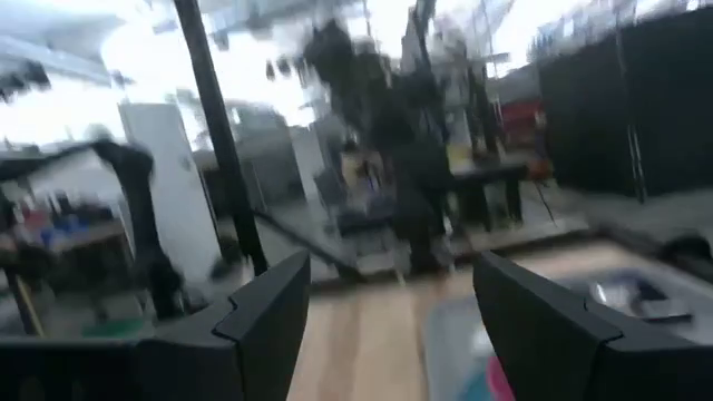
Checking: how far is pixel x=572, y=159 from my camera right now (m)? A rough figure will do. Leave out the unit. 4.1
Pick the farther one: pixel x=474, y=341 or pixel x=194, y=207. pixel x=194, y=207
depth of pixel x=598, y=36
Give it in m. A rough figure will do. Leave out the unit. 3.6
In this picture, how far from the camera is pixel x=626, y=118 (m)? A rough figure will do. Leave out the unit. 3.5
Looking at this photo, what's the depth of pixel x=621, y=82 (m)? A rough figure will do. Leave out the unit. 3.5
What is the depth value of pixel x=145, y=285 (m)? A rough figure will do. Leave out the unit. 0.8
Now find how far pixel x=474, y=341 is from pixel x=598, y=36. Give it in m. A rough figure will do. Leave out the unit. 4.2
